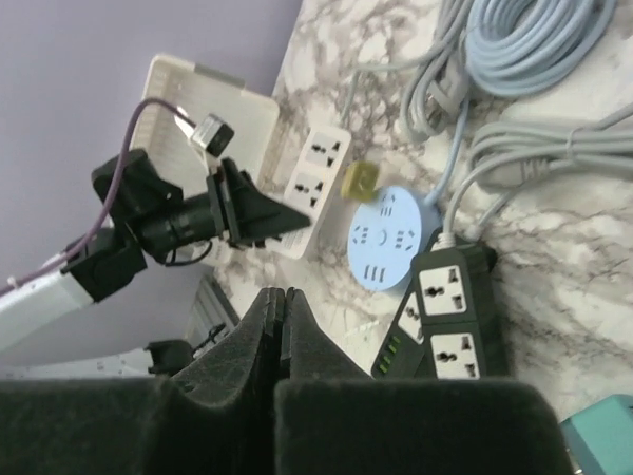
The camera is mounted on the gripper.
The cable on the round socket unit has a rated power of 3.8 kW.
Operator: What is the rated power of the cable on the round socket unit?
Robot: 3.8 kW.
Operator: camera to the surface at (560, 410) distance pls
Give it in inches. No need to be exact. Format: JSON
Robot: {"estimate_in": 13}
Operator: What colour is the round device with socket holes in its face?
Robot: Light blue.
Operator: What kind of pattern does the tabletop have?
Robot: It has a marble pattern with irregular veins and patches.
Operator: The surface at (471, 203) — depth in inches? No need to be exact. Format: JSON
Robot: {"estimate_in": 16}
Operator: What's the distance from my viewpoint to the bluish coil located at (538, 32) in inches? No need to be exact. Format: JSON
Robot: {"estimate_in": 13}
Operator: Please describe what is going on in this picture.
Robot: A robot arm with a black gripper reaches over a table holding several power strips, bundled cables and a tray, with another gripper in the foreground.
